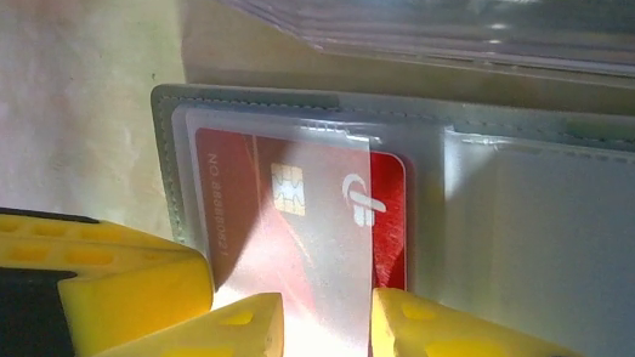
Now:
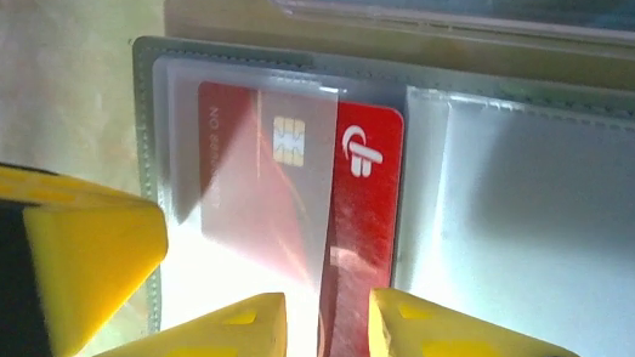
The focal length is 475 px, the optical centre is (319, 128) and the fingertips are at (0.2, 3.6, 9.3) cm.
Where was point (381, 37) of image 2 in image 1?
[429, 73]
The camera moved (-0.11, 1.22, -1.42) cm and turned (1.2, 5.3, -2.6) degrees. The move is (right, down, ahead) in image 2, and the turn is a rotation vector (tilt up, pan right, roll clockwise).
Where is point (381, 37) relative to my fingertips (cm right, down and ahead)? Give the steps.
In image 1: (429, 73)
Lens distortion: small
With the camera's turn undone = (429, 73) rotated by (-1.2, -5.3, 2.6) degrees = (385, 88)
Parallax in y = 88 - 37 = 51 px
Pixels from centre = 88 - 128 = -40 px
Depth = (focal length · move down - pixels from centre · move ahead) / parallax = (475 · 1.22 - (-40) · (-1.42)) / 51 = (579.5 - 56.8) / 51 = 522.7 / 51 = 10.2 cm
Right of the camera = (x - centre x) · depth / focal length = (381 - 319) · 10.2 / 475 = 1.3 cm
Down from the camera = (y - centre y) · depth / focal length = (37 - 128) · 10.2 / 475 = -2.0 cm
Offset = (right, down, depth) - fingertips = (1.3, -2.0, 10.2) - (0.2, 3.6, 9.3) = (1.1, -5.6, 0.9) cm
Between the fingers? no
